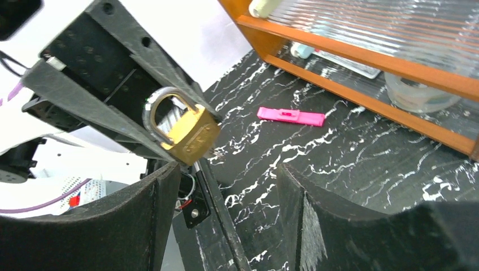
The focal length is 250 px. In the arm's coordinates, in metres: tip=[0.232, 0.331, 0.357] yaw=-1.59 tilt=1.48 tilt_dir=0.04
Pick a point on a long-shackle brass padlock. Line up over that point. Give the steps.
Long-shackle brass padlock: at (188, 140)
Spot straight below the gripper: (346, 248)
Error right in the image ≈ -0.021 m
Error up in the image ≈ 0.020 m
Image right, in the arm's axes = (cos(yaw), sin(yaw)) = (cos(-1.59), sin(-1.59)) = (-0.019, -1.000)
Image up, in the arm's axes = (-sin(yaw), cos(yaw)) = (1.000, -0.019)
Move = error right × image right + error up × image up = -0.021 × (-0.019, -1.000) + 0.020 × (1.000, -0.019) = (0.020, 0.021) m
Target = tip + move = (0.232, 0.331) + (0.020, 0.021) = (0.252, 0.352) m
Length of the move = √(0.020² + 0.021²) = 0.029 m
Lined up before the move (within 0.02 m)? 0.029 ≥ 0.02, so no
